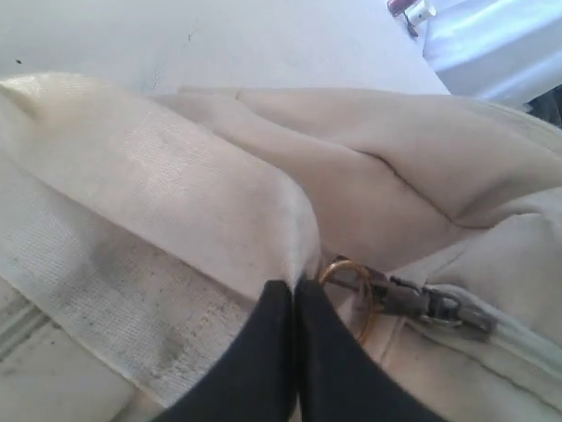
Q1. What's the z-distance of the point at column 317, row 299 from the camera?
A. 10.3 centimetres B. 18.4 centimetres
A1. A.

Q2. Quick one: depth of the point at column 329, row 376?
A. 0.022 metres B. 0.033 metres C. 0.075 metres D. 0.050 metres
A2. C.

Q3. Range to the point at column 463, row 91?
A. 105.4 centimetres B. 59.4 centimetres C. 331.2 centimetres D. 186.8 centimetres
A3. D.

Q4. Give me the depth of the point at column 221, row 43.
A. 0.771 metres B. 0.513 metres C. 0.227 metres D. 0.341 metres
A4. D.

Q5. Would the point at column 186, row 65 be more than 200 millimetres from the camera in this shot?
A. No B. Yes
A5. B.

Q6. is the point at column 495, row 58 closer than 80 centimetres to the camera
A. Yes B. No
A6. B.

